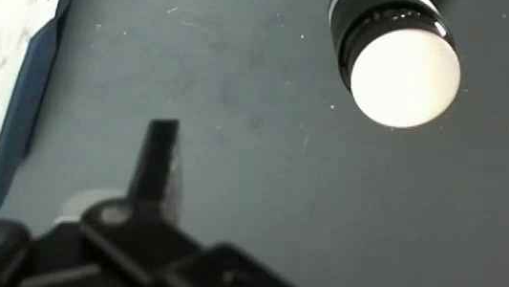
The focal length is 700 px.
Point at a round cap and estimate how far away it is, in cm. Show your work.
Pixel: (406, 68)
Endpoints: (349, 78), (459, 78)
Size in the image = 459 − 349 = 110 px
Real size ≈ 5.5 cm
Depth = focal length × real size ÷ size in the image = 700 × 5.5 ÷ 110 = 35.0 cm
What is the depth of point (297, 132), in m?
0.505
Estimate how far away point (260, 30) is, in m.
0.477
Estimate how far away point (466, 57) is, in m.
0.477
